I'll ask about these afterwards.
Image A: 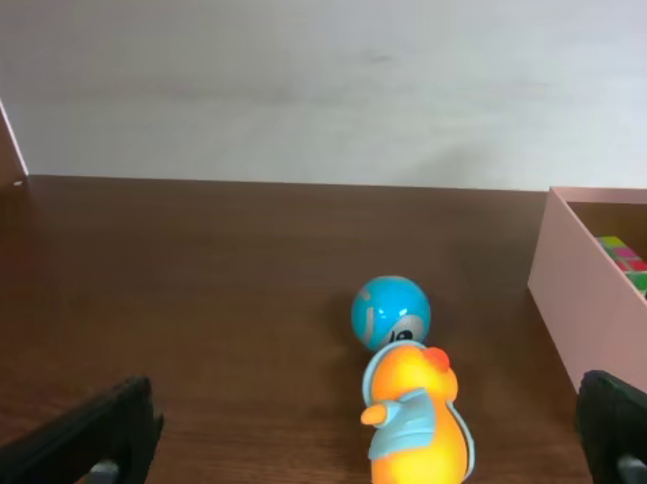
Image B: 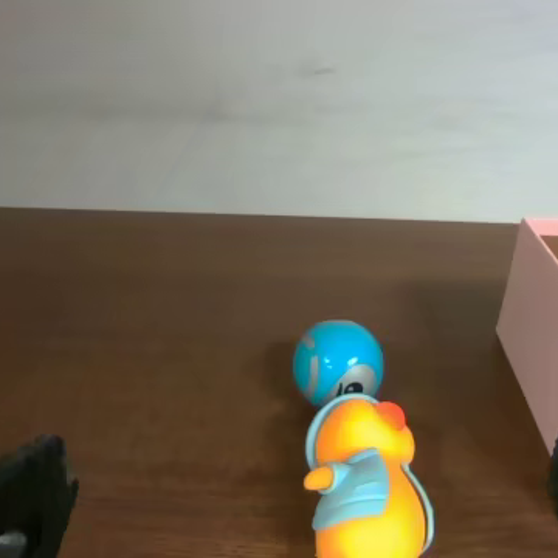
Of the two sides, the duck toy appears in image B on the right.
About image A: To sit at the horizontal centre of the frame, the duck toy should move left.
